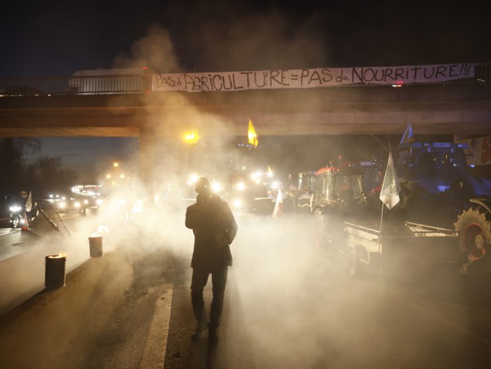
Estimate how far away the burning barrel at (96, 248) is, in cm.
632.4
